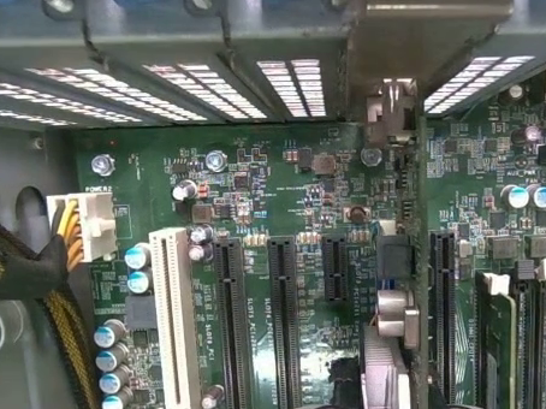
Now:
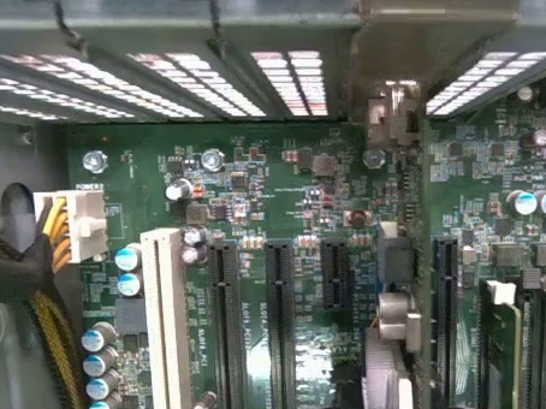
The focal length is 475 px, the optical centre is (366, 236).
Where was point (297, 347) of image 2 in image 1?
[301, 339]
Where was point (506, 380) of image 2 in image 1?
[503, 368]
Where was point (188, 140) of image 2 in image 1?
[192, 142]
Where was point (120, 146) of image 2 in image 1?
[127, 149]
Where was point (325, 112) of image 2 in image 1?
[323, 113]
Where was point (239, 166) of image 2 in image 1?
[242, 167]
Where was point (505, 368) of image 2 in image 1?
[502, 356]
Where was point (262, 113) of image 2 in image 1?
[263, 115]
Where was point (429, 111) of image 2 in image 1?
[425, 109]
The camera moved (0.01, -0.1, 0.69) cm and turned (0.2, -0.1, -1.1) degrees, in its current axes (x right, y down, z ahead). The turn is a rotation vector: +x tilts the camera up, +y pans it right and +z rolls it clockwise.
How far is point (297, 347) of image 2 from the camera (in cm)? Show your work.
Same point in image 1: (301, 339)
Lens distortion: small
Corrected for the turn = (301, 339) rotated by (-0.2, 0.1, 1.1) degrees = (300, 339)
Parallax in y = 339 - 347 = -8 px, too small to triangulate
Estimated depth ≈ 18.2 cm
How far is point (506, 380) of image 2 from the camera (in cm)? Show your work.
Same point in image 1: (503, 368)
Lens distortion: small
Corrected for the turn = (503, 368) rotated by (-0.2, 0.1, 1.1) degrees = (501, 372)
Parallax in y = 372 - 380 = -8 px, too small to triangulate
Estimated depth ≈ 16.6 cm
